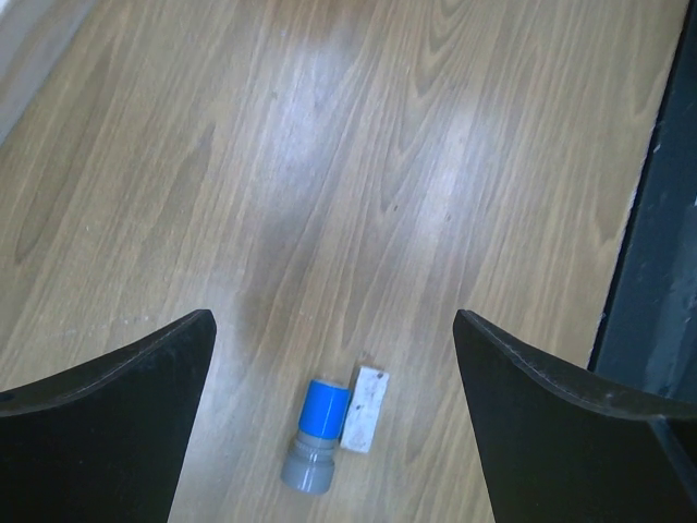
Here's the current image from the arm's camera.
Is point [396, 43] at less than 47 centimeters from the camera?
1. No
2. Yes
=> 2. Yes
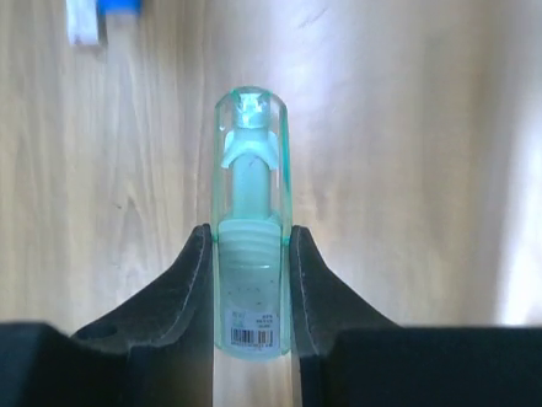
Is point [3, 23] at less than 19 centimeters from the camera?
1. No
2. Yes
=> 1. No
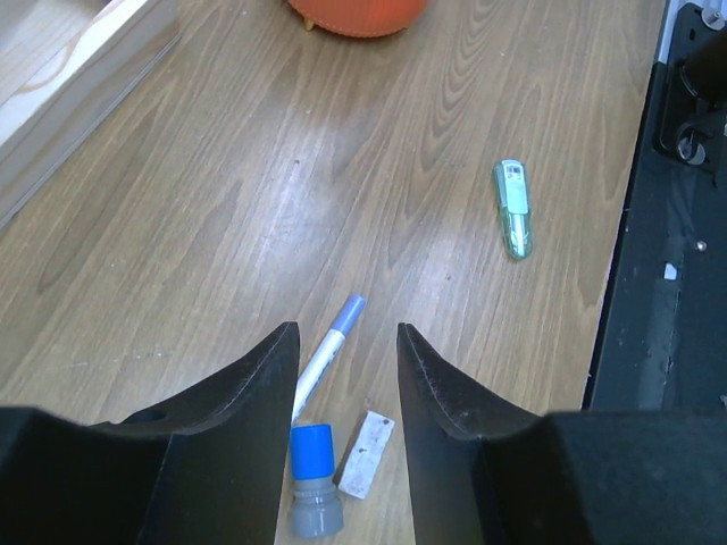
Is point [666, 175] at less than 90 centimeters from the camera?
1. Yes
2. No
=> 1. Yes
